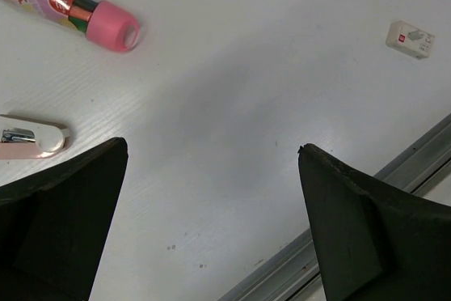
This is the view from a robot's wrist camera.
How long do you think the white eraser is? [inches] I'd say 2.3 in.
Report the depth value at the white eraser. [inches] 15.5 in or so.
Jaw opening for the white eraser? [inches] Around 1.3 in, I'd say.
